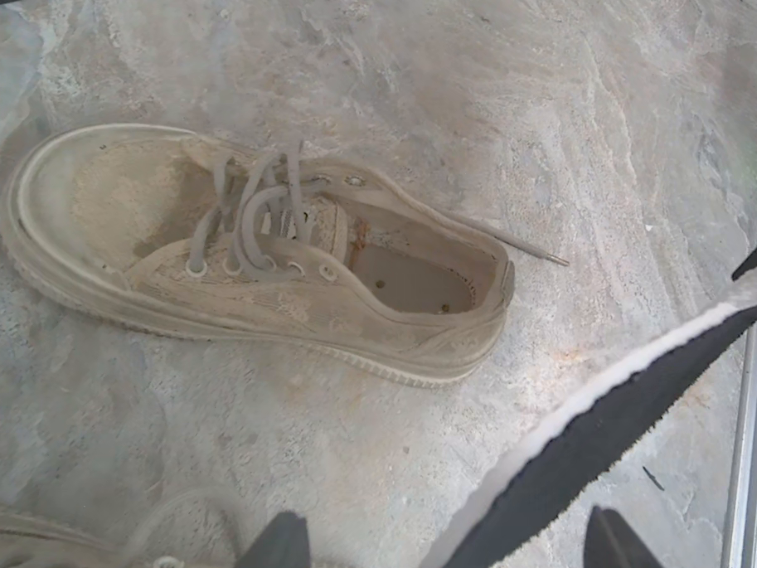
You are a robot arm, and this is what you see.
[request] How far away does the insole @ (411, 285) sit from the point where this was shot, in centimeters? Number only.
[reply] 30.6
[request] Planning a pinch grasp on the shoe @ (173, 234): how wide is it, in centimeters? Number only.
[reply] 8.1
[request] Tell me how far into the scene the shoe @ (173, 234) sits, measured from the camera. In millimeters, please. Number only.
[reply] 264
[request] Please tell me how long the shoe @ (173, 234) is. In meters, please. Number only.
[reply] 0.223
